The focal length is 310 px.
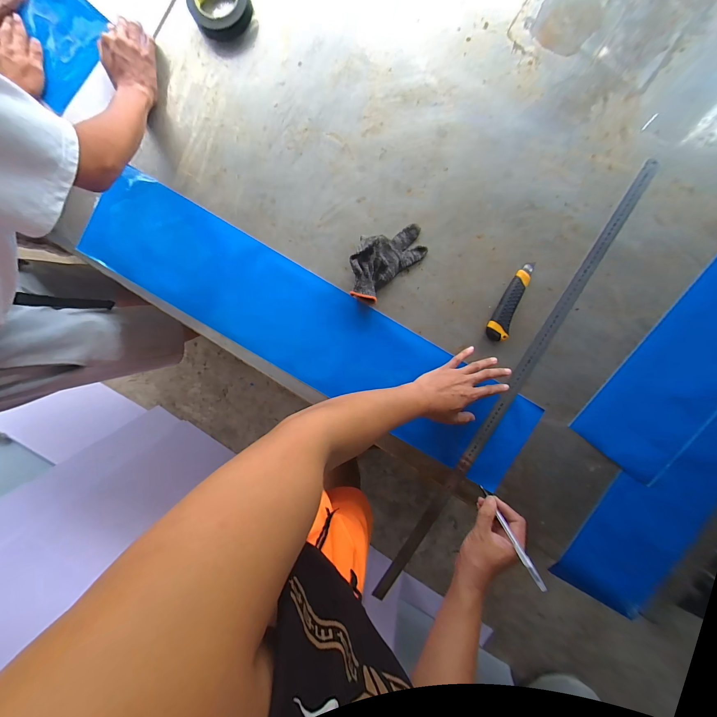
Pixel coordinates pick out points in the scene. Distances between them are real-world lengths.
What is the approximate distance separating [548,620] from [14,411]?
7.892 ft

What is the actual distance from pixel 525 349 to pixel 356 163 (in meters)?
0.49

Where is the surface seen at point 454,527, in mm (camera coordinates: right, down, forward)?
(434, 761, 1393)

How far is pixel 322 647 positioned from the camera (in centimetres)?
25.3

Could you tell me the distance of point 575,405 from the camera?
24.62 inches

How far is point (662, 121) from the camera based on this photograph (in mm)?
553

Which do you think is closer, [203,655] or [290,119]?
[203,655]

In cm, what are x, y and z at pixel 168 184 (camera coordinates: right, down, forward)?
(-37.3, -34.1, 60.8)

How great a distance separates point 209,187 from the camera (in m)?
0.60

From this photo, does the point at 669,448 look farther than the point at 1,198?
Yes

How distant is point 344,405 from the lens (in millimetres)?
402

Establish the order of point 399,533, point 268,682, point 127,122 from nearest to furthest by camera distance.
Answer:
point 268,682 < point 127,122 < point 399,533

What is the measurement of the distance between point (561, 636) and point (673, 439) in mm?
1467

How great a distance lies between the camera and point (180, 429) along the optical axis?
53.25 inches

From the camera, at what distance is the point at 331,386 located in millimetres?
657

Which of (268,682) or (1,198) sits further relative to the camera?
(1,198)

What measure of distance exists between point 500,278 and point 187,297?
63.4 centimetres

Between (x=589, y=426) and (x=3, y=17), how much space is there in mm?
1464

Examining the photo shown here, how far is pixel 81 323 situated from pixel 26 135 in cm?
37.6

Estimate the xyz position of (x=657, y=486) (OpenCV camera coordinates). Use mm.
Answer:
(592, 254, 613)

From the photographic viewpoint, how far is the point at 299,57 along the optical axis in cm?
57.2

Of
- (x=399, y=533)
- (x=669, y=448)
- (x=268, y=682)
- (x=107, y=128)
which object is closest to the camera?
(x=268, y=682)

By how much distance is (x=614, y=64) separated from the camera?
0.55m
